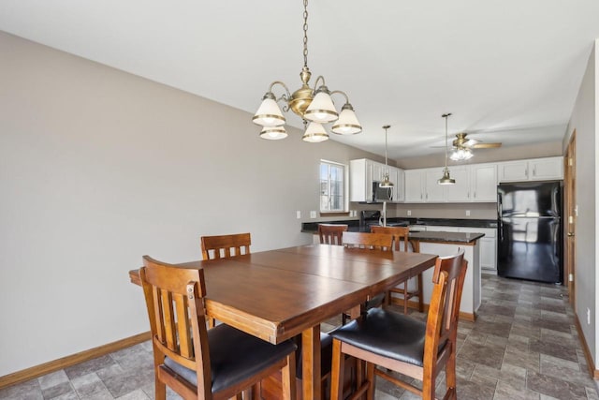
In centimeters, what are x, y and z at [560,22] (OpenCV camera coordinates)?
(167, -113, 188)

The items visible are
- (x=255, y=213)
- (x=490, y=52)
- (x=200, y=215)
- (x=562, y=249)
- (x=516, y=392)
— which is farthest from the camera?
(x=562, y=249)

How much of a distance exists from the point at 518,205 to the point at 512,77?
288 centimetres

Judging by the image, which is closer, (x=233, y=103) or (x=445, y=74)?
(x=445, y=74)

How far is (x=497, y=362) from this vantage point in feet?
7.39

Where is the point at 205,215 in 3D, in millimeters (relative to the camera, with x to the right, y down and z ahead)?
(-1001, 169, 3135)

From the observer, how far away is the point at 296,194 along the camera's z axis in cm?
425

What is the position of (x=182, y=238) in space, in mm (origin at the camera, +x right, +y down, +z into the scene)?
(-1164, 383, 2941)

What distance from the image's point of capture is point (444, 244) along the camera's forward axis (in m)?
3.19

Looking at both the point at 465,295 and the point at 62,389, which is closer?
the point at 62,389

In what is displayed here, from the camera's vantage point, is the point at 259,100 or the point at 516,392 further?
the point at 259,100

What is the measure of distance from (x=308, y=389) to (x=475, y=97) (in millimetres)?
3221

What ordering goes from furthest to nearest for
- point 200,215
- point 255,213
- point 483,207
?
point 483,207, point 255,213, point 200,215

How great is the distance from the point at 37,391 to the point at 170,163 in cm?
192

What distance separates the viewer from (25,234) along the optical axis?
2076 millimetres

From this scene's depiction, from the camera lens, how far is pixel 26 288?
208 centimetres

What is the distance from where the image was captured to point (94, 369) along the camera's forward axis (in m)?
2.20

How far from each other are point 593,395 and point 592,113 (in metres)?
1.92

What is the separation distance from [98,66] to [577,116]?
455 centimetres

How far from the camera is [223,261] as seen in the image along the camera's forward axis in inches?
76.5

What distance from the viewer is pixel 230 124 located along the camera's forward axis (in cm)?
342

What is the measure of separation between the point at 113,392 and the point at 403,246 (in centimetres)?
288

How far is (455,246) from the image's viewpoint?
3137 millimetres
